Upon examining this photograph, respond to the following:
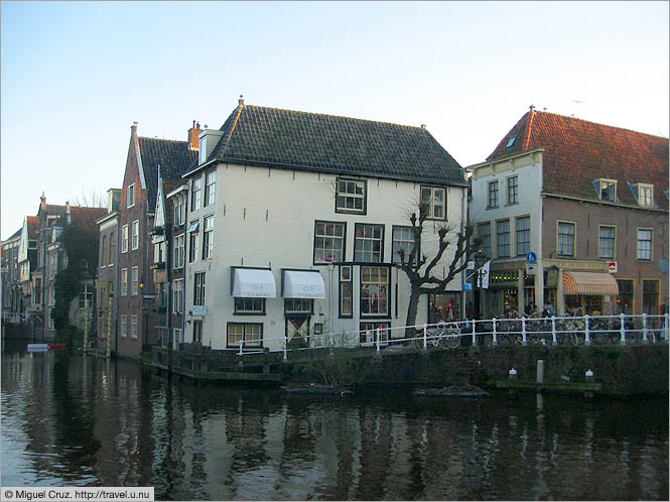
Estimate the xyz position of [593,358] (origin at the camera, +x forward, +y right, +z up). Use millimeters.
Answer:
(24609, 8571, -3552)

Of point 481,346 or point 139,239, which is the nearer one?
point 481,346

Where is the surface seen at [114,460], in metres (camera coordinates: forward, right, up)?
(16.14, -4.79, -4.54)

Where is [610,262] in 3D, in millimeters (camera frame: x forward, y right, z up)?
(35375, 13087, -551)

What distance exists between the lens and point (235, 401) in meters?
25.2

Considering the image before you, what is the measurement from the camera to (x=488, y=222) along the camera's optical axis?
125 ft

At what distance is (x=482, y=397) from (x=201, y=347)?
11.5m

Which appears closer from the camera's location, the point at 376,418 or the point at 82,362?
the point at 376,418

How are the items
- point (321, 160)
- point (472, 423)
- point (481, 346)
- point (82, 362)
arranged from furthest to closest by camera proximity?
point (82, 362) > point (321, 160) > point (481, 346) > point (472, 423)

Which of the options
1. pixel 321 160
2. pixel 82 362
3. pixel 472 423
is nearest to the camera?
pixel 472 423

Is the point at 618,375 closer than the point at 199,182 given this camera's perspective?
Yes

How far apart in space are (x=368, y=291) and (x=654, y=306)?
14957 mm

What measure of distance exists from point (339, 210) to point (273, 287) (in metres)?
5.01

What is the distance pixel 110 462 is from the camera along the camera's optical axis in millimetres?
15938

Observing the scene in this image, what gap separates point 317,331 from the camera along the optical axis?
33.1m

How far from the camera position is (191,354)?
30625 mm

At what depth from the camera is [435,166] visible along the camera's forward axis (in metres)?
36.4

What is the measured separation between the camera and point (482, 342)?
3042 centimetres

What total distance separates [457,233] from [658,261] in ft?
36.2

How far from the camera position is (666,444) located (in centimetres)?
1756

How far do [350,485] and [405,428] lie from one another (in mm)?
5955

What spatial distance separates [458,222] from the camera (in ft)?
118

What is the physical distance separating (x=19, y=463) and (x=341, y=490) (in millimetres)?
7189
